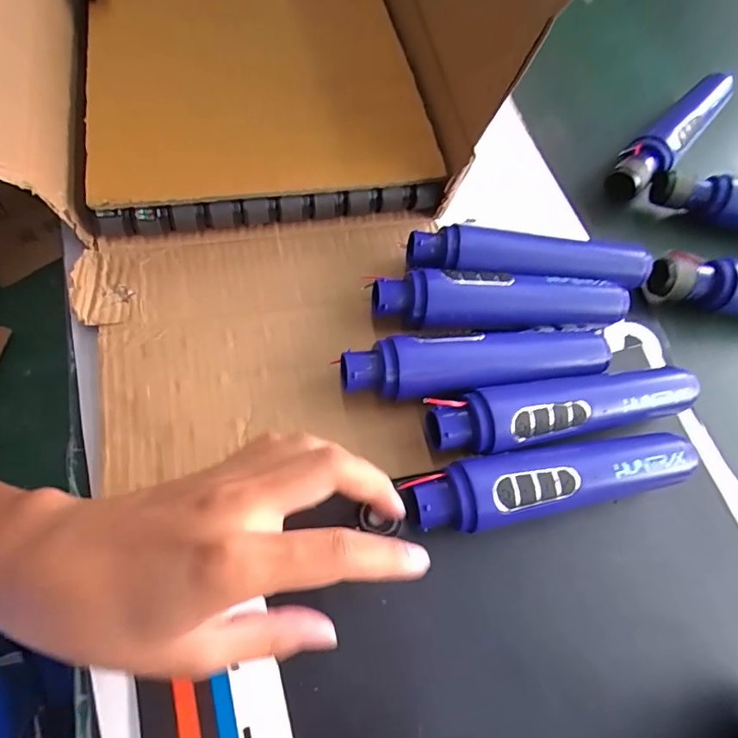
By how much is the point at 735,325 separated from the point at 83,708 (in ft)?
1.653

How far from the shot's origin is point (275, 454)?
8.95 inches

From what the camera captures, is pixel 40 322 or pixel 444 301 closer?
pixel 444 301

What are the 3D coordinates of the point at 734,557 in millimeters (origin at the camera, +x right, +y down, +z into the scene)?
(222, 115, 307)

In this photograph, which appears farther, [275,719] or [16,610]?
[275,719]

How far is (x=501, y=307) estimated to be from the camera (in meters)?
0.333

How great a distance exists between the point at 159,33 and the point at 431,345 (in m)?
0.395

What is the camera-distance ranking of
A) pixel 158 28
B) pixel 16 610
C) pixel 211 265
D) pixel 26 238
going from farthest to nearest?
pixel 26 238, pixel 158 28, pixel 211 265, pixel 16 610

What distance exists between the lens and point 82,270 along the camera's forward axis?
328mm

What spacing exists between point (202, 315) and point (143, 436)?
0.087 metres

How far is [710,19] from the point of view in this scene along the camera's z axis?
0.665m

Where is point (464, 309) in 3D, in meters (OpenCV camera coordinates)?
(0.061, -0.038, 0.325)

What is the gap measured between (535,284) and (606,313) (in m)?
0.058

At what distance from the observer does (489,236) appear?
345mm

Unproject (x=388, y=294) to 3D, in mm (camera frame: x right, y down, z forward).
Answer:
(12, -47, 319)

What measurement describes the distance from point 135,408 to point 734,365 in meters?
0.464

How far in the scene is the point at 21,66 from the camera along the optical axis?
1.114 feet

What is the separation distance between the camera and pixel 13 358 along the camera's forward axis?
3.398ft

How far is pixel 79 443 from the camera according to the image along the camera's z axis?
29.4cm

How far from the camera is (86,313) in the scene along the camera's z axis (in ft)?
1.021

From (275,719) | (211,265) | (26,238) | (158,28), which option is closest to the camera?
(275,719)

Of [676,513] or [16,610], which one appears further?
[676,513]

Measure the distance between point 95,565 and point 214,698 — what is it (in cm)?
11.3
